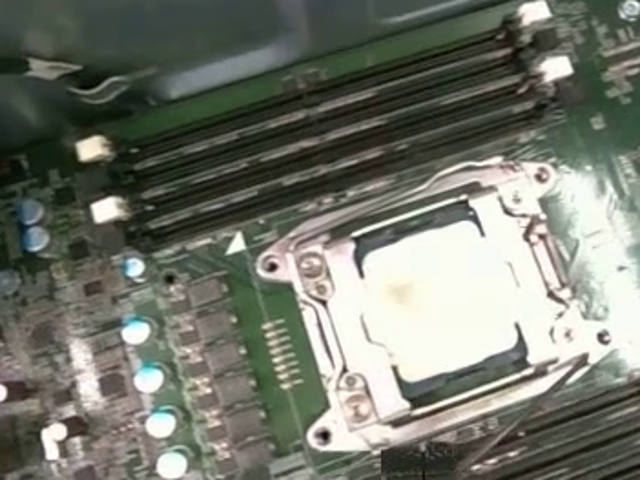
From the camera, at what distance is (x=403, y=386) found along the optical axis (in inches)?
8.88

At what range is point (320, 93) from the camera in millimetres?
240

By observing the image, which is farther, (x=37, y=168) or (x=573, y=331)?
(x=37, y=168)

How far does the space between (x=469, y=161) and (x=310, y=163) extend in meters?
0.052

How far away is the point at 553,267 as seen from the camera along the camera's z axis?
0.747 ft

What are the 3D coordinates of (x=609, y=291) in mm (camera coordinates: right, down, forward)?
(94, 17, 230)

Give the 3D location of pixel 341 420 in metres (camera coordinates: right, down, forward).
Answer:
(0.007, 0.056, 0.227)

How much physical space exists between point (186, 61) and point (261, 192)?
4.8 cm

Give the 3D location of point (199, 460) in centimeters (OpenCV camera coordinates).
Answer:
(-3.6, 6.7, 22.9)

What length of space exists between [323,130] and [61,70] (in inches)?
3.22

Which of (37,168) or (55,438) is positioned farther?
(37,168)

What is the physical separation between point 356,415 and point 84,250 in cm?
10.1

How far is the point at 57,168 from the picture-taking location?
0.803 feet

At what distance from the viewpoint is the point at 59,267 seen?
239 millimetres

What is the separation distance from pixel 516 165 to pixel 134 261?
126 mm

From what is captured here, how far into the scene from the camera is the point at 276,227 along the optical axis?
0.238 meters

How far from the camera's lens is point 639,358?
22.6cm

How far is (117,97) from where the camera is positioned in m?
0.235

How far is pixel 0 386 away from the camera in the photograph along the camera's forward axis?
8.81 inches

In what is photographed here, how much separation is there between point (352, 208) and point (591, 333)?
0.086 metres
